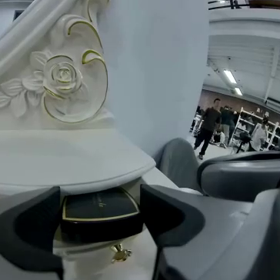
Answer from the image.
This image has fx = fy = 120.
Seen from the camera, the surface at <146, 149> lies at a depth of 43.4 cm.
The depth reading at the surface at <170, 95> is 40.2 cm.
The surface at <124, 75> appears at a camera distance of 25.8 cm.
